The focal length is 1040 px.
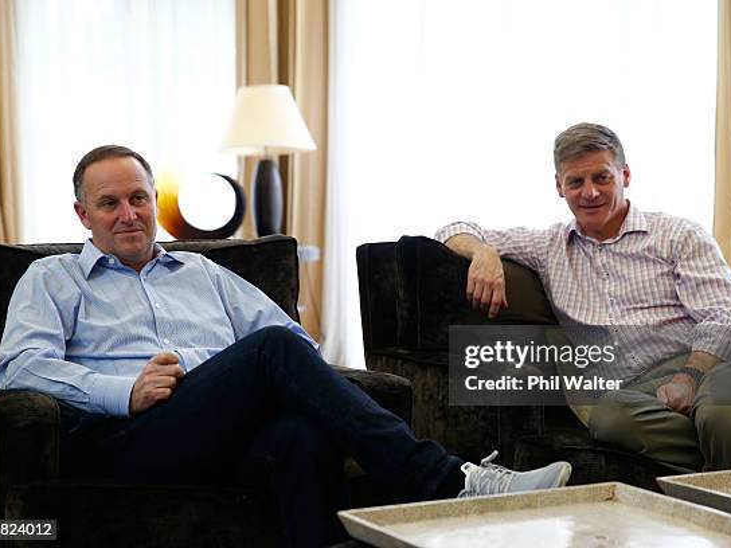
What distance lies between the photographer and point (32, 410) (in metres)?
1.86

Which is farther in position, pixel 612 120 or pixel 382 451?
pixel 612 120

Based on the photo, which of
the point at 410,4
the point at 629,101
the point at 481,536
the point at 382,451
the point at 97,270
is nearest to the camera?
the point at 481,536

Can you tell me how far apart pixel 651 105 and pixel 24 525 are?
315cm

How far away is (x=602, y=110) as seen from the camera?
435cm

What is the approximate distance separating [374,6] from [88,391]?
140 inches

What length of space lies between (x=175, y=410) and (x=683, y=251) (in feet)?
4.34

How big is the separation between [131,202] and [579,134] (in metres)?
1.12

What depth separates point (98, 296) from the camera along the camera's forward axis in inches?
89.9

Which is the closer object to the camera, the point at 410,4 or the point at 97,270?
the point at 97,270

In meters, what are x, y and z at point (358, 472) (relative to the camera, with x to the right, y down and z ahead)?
(-0.02, 0.40, 2.11)

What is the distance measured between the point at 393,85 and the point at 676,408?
3.13 m

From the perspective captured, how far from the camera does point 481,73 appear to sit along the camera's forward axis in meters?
4.77

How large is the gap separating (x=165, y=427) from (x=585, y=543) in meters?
0.89

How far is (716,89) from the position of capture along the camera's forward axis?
3.94m

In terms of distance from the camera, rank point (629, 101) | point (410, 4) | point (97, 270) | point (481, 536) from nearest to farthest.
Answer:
1. point (481, 536)
2. point (97, 270)
3. point (629, 101)
4. point (410, 4)

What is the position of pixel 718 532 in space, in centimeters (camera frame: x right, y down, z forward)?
(48, 36, 142)

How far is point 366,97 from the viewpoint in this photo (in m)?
5.21

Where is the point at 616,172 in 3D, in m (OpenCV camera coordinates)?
(0.63, -0.26, 2.62)

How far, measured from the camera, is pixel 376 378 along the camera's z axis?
2.27 meters

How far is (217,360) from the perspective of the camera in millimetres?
2026

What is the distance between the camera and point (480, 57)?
476cm
